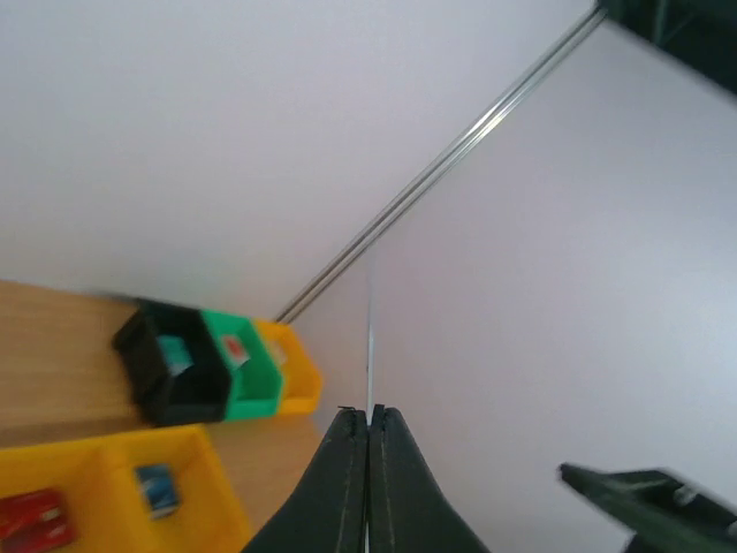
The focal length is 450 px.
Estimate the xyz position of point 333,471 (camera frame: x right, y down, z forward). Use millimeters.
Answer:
(-5, 29, 65)

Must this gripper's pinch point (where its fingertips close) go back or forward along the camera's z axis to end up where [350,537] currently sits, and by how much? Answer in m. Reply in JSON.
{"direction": "back", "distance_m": 0.041}

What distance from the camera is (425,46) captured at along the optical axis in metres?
0.693

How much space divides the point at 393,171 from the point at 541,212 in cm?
28.8

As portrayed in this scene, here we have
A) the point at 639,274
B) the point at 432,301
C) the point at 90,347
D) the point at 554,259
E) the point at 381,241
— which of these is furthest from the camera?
the point at 381,241

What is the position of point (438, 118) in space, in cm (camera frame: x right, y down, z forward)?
(13.6, -28.7, 83.3)

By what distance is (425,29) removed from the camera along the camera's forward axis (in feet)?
2.189

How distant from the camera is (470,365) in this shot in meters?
0.824

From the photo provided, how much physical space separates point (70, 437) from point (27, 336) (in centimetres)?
14.5

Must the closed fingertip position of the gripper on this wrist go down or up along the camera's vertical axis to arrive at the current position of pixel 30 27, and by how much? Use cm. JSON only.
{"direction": "up", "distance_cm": 26.1}

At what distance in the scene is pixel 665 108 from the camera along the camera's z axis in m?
0.770

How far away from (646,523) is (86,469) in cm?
47.6

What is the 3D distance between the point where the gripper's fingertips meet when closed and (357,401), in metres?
0.843

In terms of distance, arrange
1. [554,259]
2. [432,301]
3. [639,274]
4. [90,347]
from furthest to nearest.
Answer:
[432,301] > [554,259] > [639,274] > [90,347]

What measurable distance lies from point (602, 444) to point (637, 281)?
267 mm

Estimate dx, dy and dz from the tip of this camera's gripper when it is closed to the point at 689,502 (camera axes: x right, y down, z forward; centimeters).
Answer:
(12.4, 5.5, 7.7)

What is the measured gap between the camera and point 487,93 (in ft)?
2.827

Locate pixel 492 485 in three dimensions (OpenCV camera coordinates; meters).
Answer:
(0.217, 0.361, 0.762)

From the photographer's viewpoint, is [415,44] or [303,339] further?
[303,339]

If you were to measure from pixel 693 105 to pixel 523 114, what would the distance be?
27.6cm

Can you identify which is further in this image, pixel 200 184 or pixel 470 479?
pixel 470 479

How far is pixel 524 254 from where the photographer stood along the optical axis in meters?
0.825

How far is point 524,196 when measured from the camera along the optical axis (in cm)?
84.7

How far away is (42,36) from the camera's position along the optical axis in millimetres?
423

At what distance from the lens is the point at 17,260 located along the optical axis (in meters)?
0.576

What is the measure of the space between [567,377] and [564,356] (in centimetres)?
3.4

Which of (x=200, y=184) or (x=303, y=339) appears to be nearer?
(x=200, y=184)
